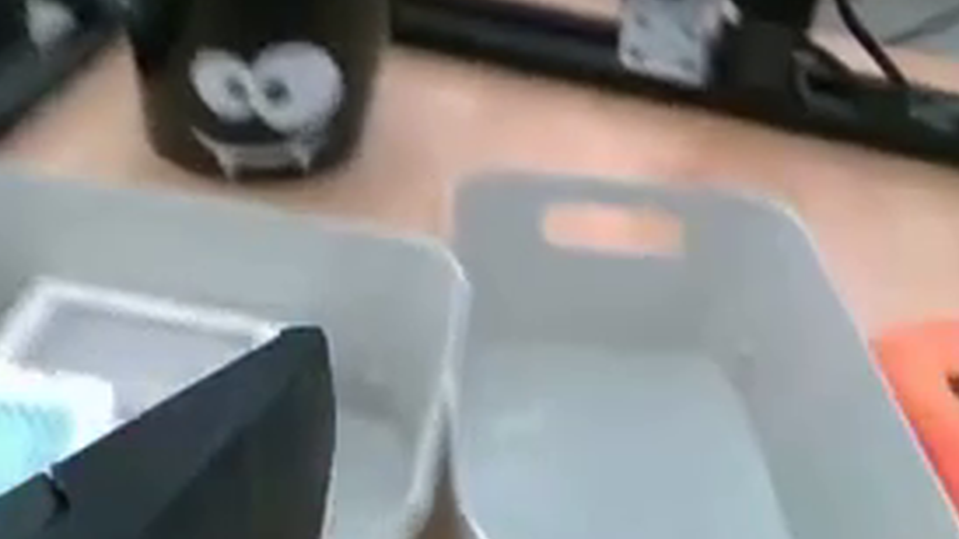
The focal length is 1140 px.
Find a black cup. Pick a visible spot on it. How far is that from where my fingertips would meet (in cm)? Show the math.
Where the fingertips would meet: at (646, 364), depth ≈ 11.0 cm
Black cup: at (264, 15), depth ≈ 49.1 cm
Ahead = object depth - fingertip depth = 49.1 - 11.0 = 38.1 cm
Right of the fingertips ≈ -13.0 cm
Down from the fingertips ≈ -8.4 cm
Total distance = √(ahead² + right² + down²) = √(38.1² + (-13.0)² + (-8.4)²) = 41.1 cm
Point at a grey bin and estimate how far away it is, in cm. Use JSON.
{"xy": [659, 453], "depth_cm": 43.1}
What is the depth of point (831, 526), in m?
0.379
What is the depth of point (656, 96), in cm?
69.3
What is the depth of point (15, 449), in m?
0.322
